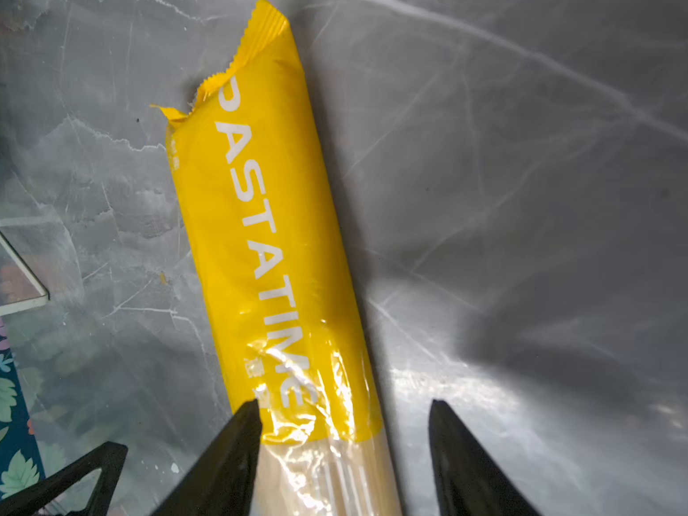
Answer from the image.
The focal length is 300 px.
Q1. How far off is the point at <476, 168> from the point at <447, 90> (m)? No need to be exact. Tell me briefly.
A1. Straight-line distance, the point at <447, 90> to the point at <476, 168>: 0.03 m.

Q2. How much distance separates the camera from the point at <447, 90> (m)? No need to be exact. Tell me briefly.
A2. The estimated depth of the point at <447, 90> from the camera is 0.10 m.

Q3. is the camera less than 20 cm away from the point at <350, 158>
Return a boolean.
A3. true

